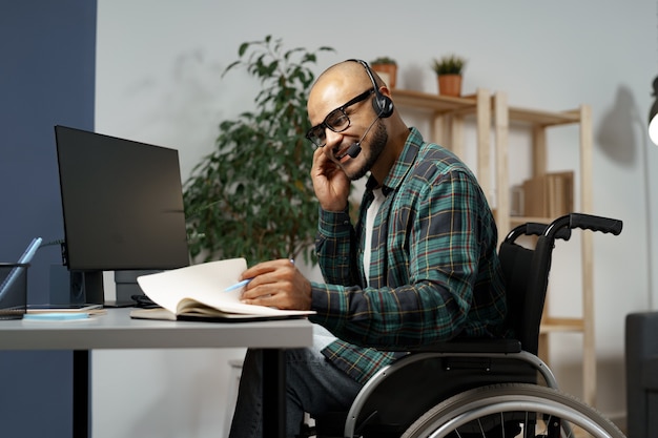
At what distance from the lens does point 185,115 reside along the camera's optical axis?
3324 mm

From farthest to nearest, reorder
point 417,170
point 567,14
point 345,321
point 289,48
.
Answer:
point 567,14 → point 289,48 → point 417,170 → point 345,321

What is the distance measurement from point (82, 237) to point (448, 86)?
2584 millimetres

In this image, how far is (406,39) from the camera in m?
3.93

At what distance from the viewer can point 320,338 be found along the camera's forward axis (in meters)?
1.75

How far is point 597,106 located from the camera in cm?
454

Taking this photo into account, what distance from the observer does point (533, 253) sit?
1.62 meters

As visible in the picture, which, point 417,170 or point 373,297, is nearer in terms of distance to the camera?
point 373,297

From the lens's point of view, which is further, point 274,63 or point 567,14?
point 567,14

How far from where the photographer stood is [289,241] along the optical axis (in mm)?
3338

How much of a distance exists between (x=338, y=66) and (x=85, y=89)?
1.63 m

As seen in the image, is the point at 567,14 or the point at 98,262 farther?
the point at 567,14

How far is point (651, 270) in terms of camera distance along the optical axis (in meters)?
4.67

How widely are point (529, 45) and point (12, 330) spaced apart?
384 centimetres

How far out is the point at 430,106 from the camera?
155 inches

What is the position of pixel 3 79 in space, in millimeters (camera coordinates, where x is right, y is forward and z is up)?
(-1191, 2773, 512)

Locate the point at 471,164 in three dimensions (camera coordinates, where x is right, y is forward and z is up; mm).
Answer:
(773, 4109, 297)

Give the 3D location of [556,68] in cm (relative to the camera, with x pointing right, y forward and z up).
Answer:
(132, 440, 87)

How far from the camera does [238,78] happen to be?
11.2 feet

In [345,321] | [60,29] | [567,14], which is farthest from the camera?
[567,14]

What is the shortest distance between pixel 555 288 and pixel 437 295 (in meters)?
3.23

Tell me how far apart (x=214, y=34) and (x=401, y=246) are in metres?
2.13

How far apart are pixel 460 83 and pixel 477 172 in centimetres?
46
